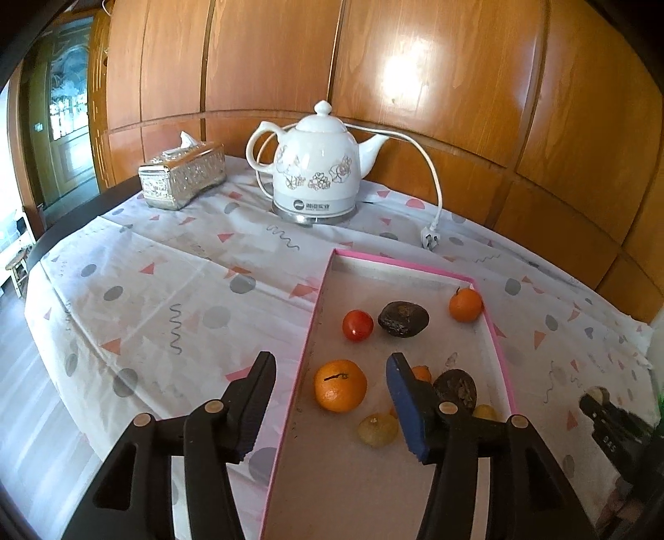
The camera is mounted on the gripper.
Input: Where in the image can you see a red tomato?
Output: (357, 325)
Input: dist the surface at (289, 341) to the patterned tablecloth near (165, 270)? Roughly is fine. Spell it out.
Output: twenty centimetres
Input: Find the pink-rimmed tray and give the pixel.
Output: (327, 273)
